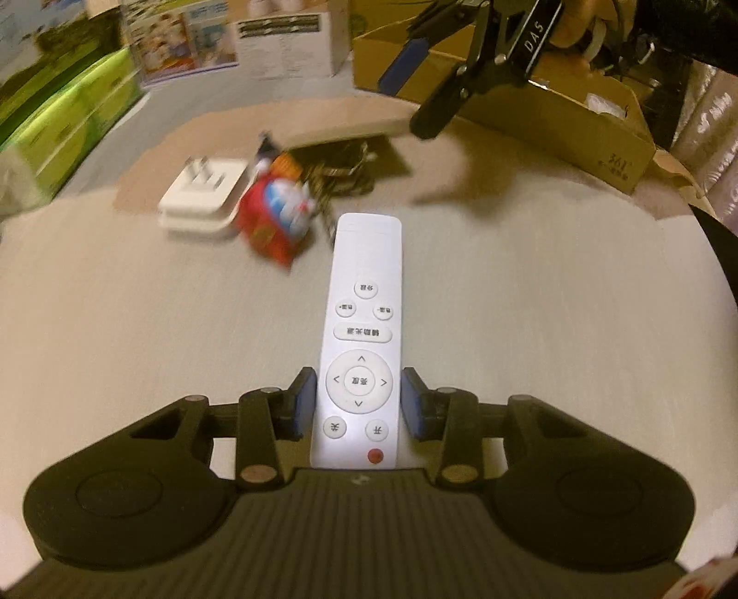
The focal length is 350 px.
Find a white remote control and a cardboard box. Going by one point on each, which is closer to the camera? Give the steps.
White remote control: at (357, 404), depth ≈ 13.5 cm
Cardboard box: at (554, 113), depth ≈ 25.5 cm
Compare the depths: 13.5 < 25.5
Answer: white remote control
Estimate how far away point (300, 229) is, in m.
0.199
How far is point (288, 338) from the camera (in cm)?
18.3
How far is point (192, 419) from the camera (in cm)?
7.8
